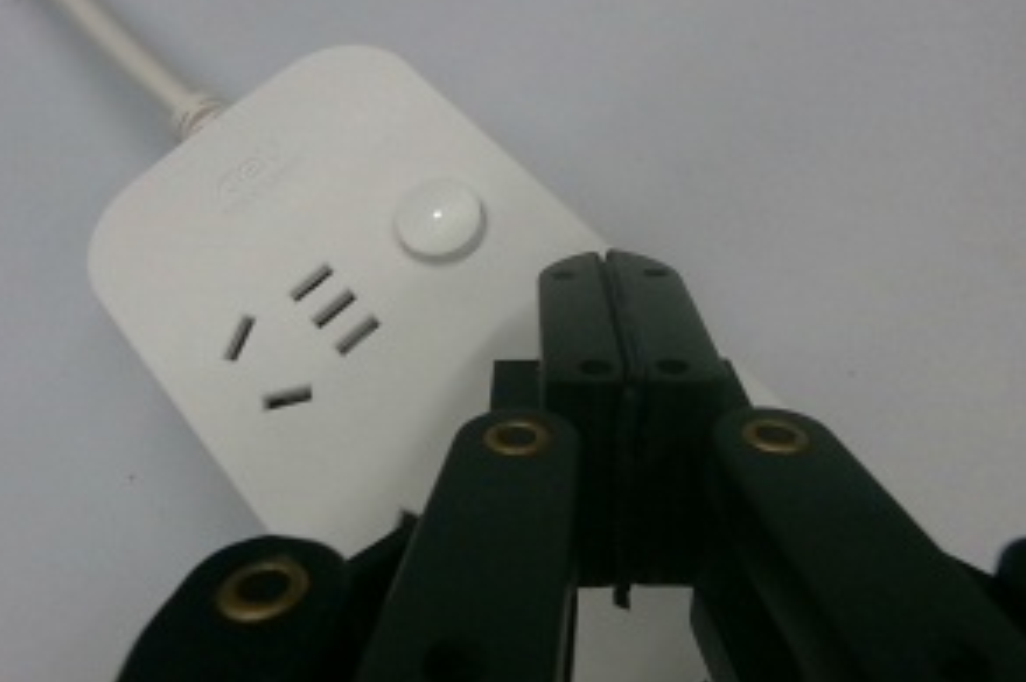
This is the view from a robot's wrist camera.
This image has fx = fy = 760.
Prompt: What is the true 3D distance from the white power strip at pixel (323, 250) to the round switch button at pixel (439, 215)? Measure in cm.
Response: 2.0 centimeters.

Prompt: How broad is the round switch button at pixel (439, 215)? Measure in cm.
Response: 1.4 centimeters.

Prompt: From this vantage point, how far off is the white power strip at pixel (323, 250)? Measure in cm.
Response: 12.6 centimeters.

